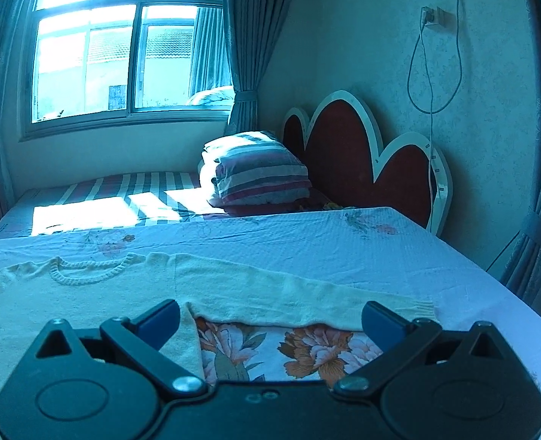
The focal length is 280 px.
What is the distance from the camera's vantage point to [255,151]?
4.643ft

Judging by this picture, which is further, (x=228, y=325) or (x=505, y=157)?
(x=505, y=157)

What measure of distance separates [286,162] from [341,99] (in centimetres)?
44.9

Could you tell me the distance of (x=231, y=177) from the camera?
1.329 metres

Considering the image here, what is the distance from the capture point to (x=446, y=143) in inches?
34.83

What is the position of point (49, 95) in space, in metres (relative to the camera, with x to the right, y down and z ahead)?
(-1.614, -0.945, 1.449)

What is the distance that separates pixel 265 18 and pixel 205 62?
0.865 metres

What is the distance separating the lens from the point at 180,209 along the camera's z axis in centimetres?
131.9

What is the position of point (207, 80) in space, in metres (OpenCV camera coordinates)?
(-0.587, -1.300, 2.361)

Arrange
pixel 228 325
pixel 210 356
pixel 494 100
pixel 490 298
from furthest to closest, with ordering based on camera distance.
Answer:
pixel 494 100
pixel 490 298
pixel 228 325
pixel 210 356

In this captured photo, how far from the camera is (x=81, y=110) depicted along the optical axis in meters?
1.626

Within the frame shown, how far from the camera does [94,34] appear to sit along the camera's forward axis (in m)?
1.416

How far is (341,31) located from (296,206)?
1.074 meters

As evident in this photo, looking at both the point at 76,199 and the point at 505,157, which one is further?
the point at 76,199

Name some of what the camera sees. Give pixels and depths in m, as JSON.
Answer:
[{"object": "sweater", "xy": [89, 301], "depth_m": 0.333}]

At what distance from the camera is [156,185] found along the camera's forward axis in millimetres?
1631

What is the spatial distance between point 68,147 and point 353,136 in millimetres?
1806

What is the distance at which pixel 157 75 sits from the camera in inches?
85.55
